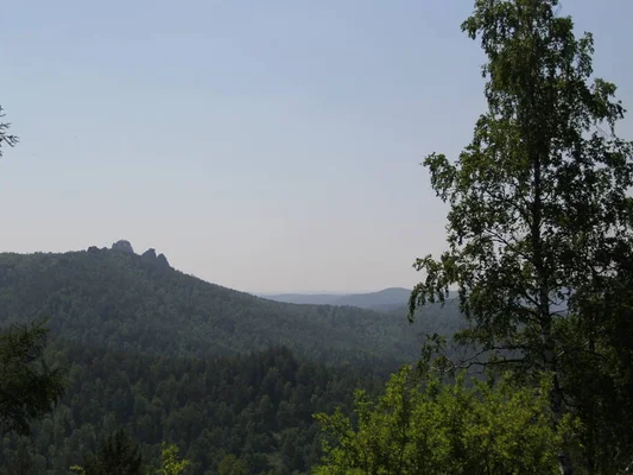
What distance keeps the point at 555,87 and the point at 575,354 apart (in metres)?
6.61

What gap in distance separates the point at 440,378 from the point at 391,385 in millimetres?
2679

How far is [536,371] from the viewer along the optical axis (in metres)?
12.6

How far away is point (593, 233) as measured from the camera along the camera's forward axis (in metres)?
12.5

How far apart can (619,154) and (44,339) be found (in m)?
14.4

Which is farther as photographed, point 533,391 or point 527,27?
point 527,27

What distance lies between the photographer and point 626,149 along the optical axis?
1266 centimetres

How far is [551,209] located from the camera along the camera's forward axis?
1266 centimetres

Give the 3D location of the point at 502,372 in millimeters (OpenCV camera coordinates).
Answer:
(4604, 3328, 13298)

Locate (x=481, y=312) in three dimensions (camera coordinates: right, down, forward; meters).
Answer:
(3.94, 1.80, 12.87)

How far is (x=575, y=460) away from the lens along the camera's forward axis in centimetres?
1473

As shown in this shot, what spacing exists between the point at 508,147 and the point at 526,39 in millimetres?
2688

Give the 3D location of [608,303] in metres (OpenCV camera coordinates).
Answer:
(6.90, 1.56, 12.69)

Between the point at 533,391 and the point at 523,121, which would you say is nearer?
the point at 533,391

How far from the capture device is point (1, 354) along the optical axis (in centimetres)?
1216

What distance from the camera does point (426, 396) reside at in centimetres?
1130

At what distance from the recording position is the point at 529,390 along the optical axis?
35.0ft

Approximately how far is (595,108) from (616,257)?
3562 millimetres

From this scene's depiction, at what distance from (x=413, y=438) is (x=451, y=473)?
0.90 meters

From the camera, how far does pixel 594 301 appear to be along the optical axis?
12.7 meters

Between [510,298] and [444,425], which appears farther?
[510,298]
